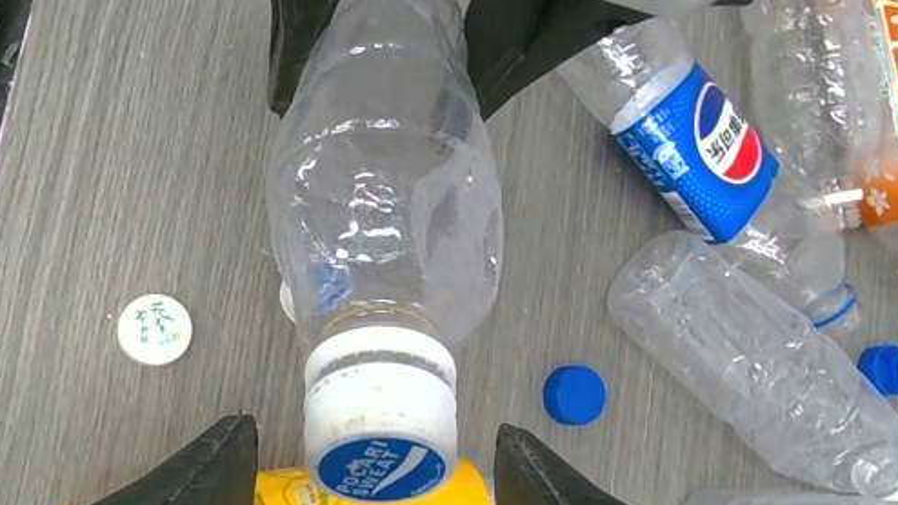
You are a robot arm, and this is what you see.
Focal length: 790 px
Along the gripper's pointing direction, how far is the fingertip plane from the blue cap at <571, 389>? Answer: The blue cap at <571, 389> is 15.1 centimeters ahead.
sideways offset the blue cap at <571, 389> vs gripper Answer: From here, 9.4 centimeters right.
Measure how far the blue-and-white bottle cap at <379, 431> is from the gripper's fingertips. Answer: Looks like 1.0 centimeters.
